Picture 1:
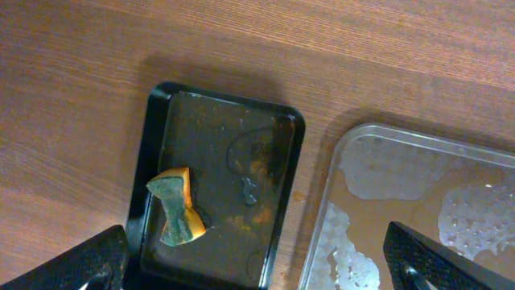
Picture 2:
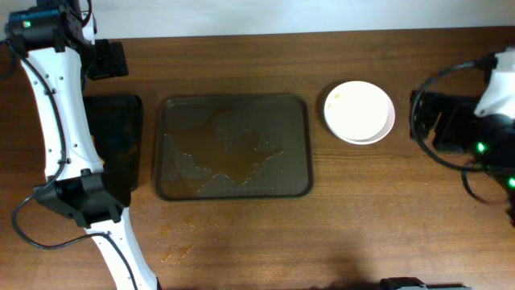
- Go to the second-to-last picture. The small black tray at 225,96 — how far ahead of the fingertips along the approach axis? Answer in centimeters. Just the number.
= 24.6
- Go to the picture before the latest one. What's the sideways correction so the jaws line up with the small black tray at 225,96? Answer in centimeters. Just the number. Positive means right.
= -4.0
